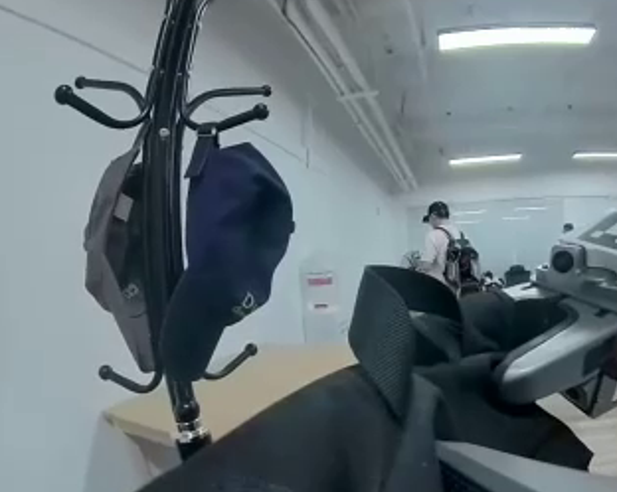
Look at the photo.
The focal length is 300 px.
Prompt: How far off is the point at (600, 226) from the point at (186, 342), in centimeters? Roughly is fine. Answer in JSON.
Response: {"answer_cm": 41}

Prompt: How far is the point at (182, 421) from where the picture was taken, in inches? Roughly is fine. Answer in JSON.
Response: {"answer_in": 14}

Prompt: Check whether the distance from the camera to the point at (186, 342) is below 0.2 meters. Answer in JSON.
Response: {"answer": false}

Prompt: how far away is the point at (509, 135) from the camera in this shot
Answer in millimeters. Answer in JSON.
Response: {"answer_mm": 4393}

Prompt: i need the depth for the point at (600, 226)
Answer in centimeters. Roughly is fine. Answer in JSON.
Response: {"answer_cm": 17}

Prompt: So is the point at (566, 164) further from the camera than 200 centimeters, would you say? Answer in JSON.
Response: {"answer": true}

